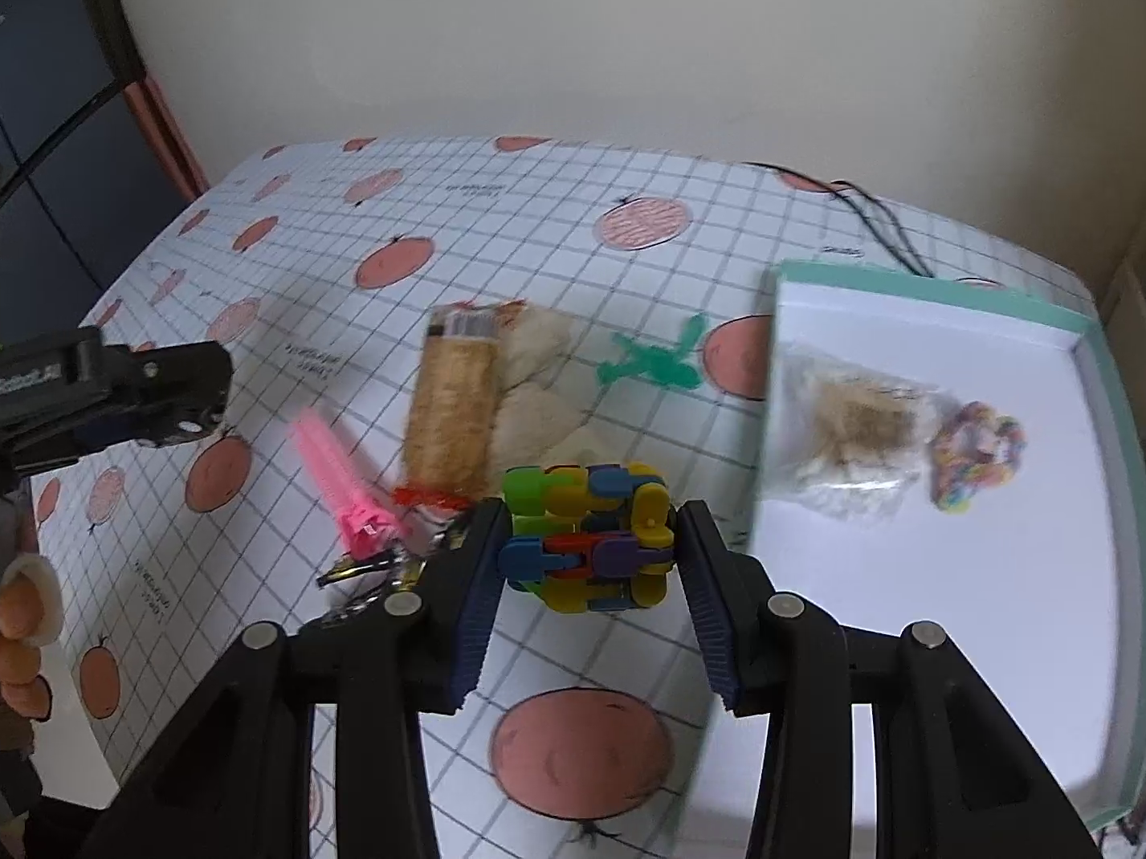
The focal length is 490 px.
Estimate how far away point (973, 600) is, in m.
0.15
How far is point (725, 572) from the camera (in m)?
0.09
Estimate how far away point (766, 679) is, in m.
0.07
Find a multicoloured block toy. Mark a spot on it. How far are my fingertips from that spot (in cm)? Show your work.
Where the fingertips would meet: pixel (591, 516), depth ≈ 12.9 cm
Multicoloured block toy: pixel (589, 545), depth ≈ 10.4 cm
Ahead = object depth - fingertip depth = 10.4 - 12.9 = -2.5 cm
Right of the fingertips ≈ -0.1 cm
Down from the fingertips ≈ 0.0 cm
Distance = sqrt(ahead^2 + right^2 + down^2) = sqrt((-2.5)^2 + (-0.1)^2 + 0.0^2) = 2.5 cm
